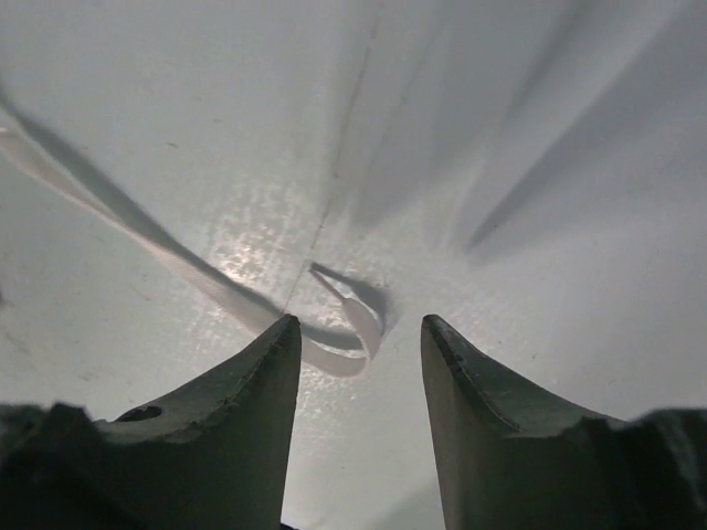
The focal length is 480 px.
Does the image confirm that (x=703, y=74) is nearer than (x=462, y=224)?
Yes

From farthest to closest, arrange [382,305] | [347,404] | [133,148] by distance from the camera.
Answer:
[347,404], [382,305], [133,148]

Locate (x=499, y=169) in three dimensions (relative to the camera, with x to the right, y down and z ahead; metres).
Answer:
(0.040, -0.026, 0.129)

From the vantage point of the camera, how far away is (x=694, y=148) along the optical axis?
114mm

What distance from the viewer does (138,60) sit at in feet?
0.43

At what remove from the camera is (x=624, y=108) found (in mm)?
111

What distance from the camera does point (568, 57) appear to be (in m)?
0.11

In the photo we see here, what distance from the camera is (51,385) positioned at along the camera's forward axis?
278mm

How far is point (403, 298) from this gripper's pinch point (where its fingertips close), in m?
0.03

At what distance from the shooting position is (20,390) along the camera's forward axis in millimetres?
292

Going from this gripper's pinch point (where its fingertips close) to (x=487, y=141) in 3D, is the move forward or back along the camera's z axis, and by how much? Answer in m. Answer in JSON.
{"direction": "back", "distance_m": 0.025}

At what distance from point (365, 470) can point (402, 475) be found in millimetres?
21

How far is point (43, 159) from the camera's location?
162 millimetres

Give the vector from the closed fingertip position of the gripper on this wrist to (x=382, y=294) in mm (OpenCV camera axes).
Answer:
(9, -8, 20)

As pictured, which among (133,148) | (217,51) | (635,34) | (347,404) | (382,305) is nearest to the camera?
(635,34)

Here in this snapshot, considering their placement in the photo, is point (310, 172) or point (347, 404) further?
point (347, 404)

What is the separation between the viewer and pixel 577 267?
14.4 centimetres

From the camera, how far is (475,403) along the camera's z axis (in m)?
0.08

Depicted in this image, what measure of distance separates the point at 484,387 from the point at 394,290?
0.08 meters

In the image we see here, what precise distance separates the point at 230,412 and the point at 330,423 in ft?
0.56

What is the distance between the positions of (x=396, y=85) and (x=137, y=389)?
21.8 cm

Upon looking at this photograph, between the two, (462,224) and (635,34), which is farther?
(462,224)

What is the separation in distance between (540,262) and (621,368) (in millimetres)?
59

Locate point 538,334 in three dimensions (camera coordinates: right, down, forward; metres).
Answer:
(0.065, 0.024, 0.166)

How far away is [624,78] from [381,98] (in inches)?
2.24

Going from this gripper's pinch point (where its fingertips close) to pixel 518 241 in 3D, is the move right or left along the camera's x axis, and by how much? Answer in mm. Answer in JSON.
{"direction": "right", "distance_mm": 48}

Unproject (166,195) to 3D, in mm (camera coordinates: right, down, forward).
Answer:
(-63, -23, 161)
